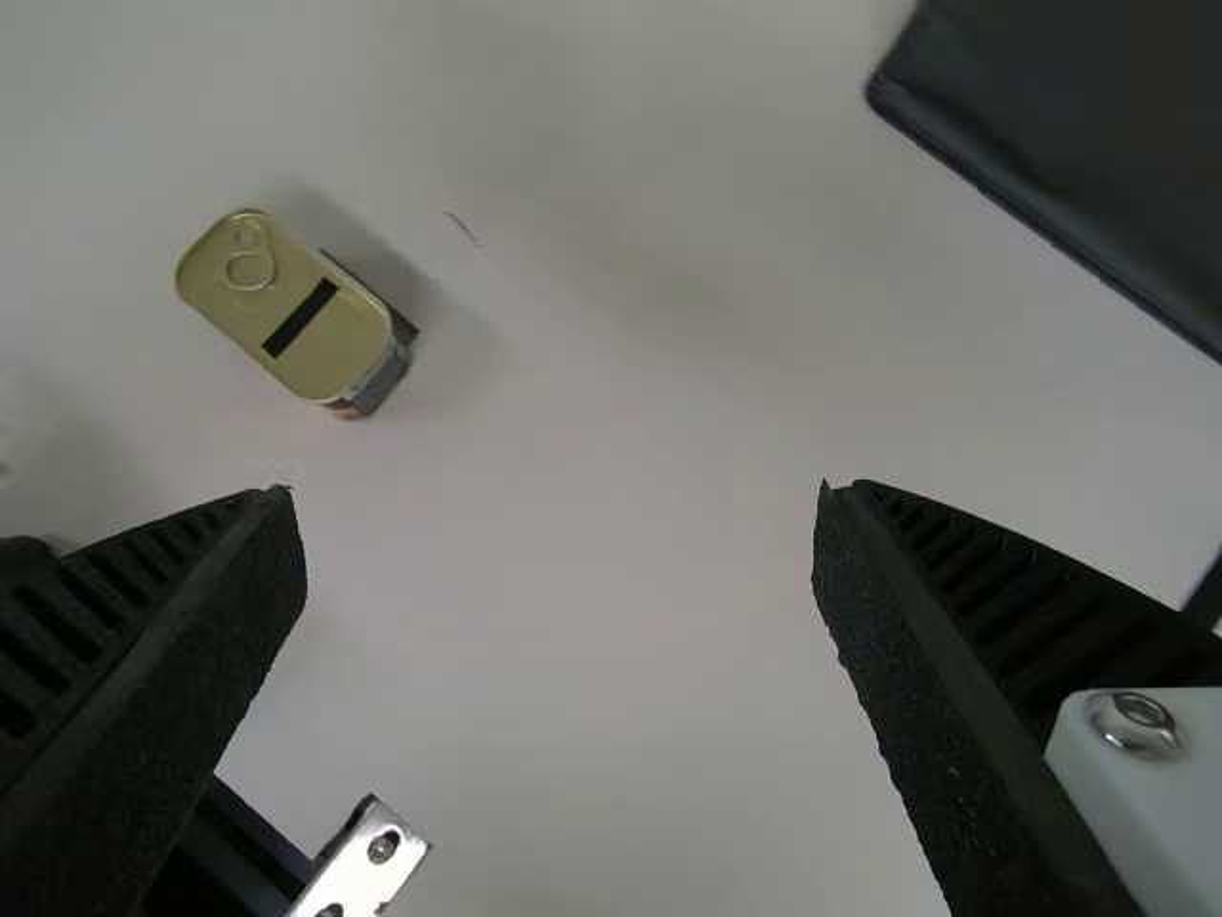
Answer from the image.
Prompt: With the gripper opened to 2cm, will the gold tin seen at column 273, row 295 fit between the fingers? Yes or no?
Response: No

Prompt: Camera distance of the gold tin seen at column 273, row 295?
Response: 13.2in

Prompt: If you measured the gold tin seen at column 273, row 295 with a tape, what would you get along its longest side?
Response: 4.2in

